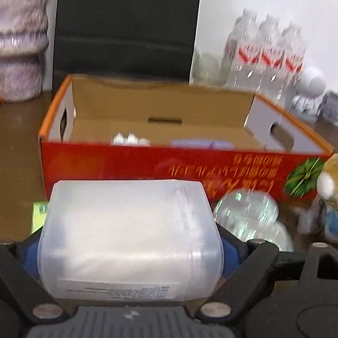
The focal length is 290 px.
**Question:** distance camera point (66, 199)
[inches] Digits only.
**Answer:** 5.2

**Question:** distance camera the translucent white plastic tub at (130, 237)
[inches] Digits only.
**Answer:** 4.7

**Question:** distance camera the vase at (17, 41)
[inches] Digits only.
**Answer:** 16.5

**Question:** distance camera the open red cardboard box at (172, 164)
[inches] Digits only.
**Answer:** 10.4

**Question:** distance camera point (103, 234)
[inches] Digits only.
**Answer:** 4.7

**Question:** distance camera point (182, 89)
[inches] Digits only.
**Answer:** 18.1

